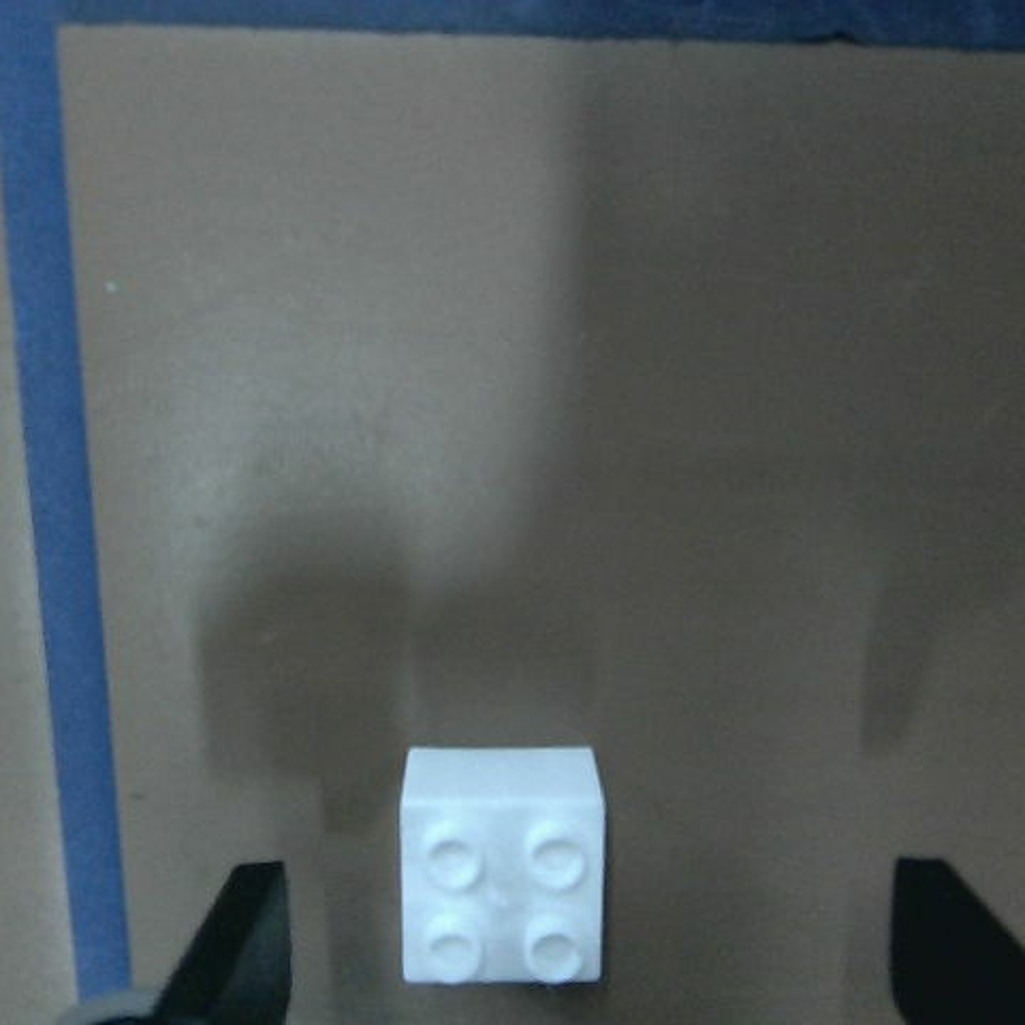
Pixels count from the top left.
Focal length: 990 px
Estimate the distance between the camera and the block.

roughly 163 millimetres

What's the minimum gripper opening that fits around the block?

roughly 33 millimetres

